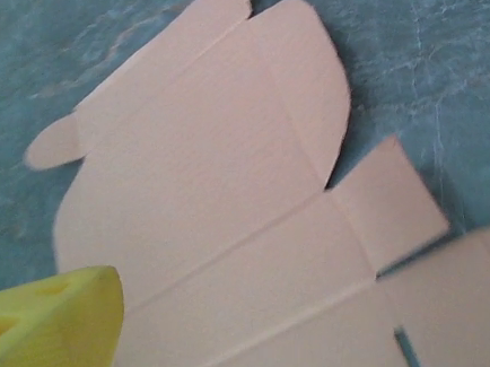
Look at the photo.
The card seen at (226,190) sideways from the fingers: how far?
Answer: 4.0 centimeters to the left
how far away is the card seen at (226,190) from the camera in this shot
Answer: approximately 21.4 centimeters
